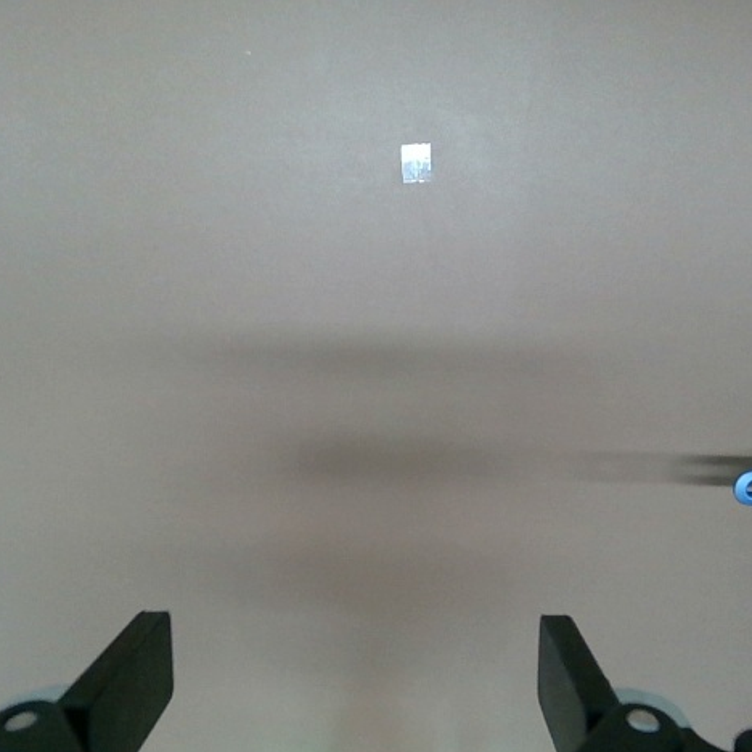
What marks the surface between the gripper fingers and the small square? Blurry, darker shadow bands
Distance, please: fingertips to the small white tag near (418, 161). 439 millimeters
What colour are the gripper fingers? The gripper fingers are black.
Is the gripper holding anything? No, there is nothing between the gripper's fingers.
